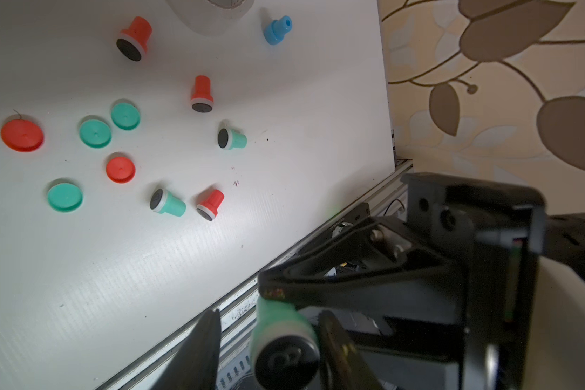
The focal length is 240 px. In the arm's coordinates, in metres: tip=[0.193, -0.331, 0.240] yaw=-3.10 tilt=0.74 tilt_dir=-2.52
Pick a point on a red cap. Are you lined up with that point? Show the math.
Red cap: at (121, 169)
Going straight down, the gripper lands at: (269, 322)
Gap right in the picture ≈ -0.029 m
Gap up in the picture ≈ 0.057 m
Picture right, in the arm's axes = (cos(yaw), sin(yaw)) = (cos(-3.10), sin(-3.10)) = (-0.999, -0.042)
Picture up, in the arm's axes = (-sin(yaw), cos(yaw)) = (0.042, -0.999)
Move = gap right · picture right + gap up · picture up = -0.029 · (-0.999, -0.042) + 0.057 · (0.042, -0.999) = (0.031, -0.056) m
Goal = tip + move = (0.193, -0.331) + (0.031, -0.056) = (0.224, -0.387) m
Distance to move = √(0.031² + (-0.056)²) = 0.064 m
Lined up (within 0.02 m)? 0.064 ≥ 0.02, so no
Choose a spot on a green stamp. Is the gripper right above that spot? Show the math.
Green stamp: at (279, 329)
Going straight down, the gripper lands at: (269, 322)
Gap right in the picture ≈ -0.003 m
Gap up in the picture ≈ 0.004 m
Picture right, in the arm's axes = (cos(yaw), sin(yaw)) = (cos(-3.10), sin(-3.10)) = (-0.999, -0.042)
Picture up, in the arm's axes = (-sin(yaw), cos(yaw)) = (0.042, -0.999)
Move = gap right · picture right + gap up · picture up = -0.003 · (-0.999, -0.042) + 0.004 · (0.042, -0.999) = (0.003, -0.004) m
Goal = tip + move = (0.193, -0.331) + (0.003, -0.004) = (0.196, -0.335) m
Distance to move = √(0.003² + (-0.004)²) = 0.005 m
Lined up (within 0.02 m)? 0.005 < 0.02, so yes
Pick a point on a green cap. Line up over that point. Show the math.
Green cap: at (95, 132)
Going straight down, the gripper lands at: (269, 322)
Gap right in the picture ≈ -0.049 m
Gap up in the picture ≈ 0.092 m
Picture right, in the arm's axes = (cos(yaw), sin(yaw)) = (cos(-3.10), sin(-3.10)) = (-0.999, -0.042)
Picture up, in the arm's axes = (-sin(yaw), cos(yaw)) = (0.042, -0.999)
Move = gap right · picture right + gap up · picture up = -0.049 · (-0.999, -0.042) + 0.092 · (0.042, -0.999) = (0.053, -0.090) m
Goal = tip + move = (0.193, -0.331) + (0.053, -0.090) = (0.246, -0.421) m
Distance to move = √(0.053² + (-0.090)²) = 0.104 m
Lined up before the move (within 0.02 m)? 0.104 ≥ 0.02, so no
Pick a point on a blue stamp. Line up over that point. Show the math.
Blue stamp: at (277, 28)
Going straight down, the gripper lands at: (269, 322)
Gap right in the picture ≈ 0.156 m
Gap up in the picture ≈ 0.232 m
Picture right, in the arm's axes = (cos(yaw), sin(yaw)) = (cos(-3.10), sin(-3.10)) = (-0.999, -0.042)
Picture up, in the arm's axes = (-sin(yaw), cos(yaw)) = (0.042, -0.999)
Move = gap right · picture right + gap up · picture up = 0.156 · (-0.999, -0.042) + 0.232 · (0.042, -0.999) = (-0.146, -0.238) m
Goal = tip + move = (0.193, -0.331) + (-0.146, -0.238) = (0.047, -0.569) m
Distance to move = √((-0.146)² + (-0.238)²) = 0.279 m
Lined up before the move (within 0.02 m)? 0.279 ≥ 0.02, so no
